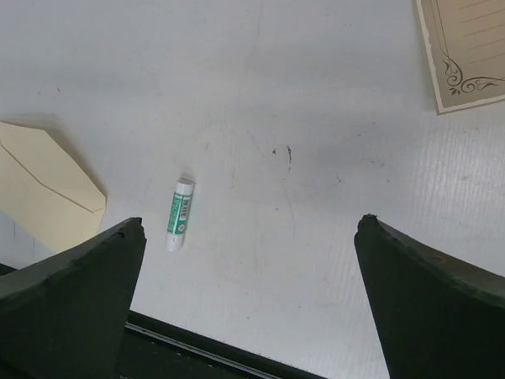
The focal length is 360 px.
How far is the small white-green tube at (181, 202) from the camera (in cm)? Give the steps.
Real size ≈ 8.9 cm
Opposite edges: (171, 250), (187, 174)
Apparent size = sqrt((187 - 171)^2 + (250 - 174)^2) = 78 px
Distance from the camera = focal length * real size / apparent size = 360 * 8.9 / 78 = 41.1 cm
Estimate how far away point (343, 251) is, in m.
0.363
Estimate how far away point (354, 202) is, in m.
0.352
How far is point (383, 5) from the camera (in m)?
0.322
